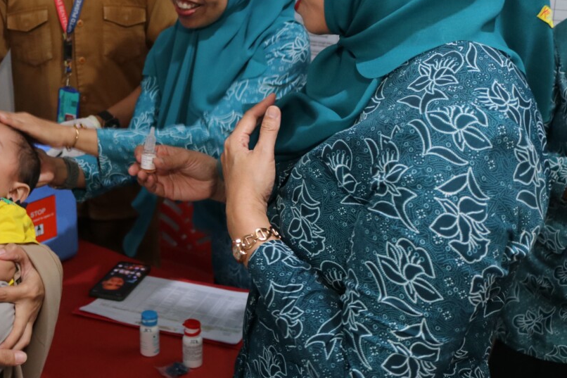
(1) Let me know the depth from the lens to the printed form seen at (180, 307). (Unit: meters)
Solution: 1.727 meters
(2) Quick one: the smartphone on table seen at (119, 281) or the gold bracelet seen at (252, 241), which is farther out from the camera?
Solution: the smartphone on table
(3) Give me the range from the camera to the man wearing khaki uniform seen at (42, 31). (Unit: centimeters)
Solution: 242.5 centimeters
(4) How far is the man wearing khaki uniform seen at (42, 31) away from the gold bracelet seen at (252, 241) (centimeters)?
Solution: 119.0 centimeters
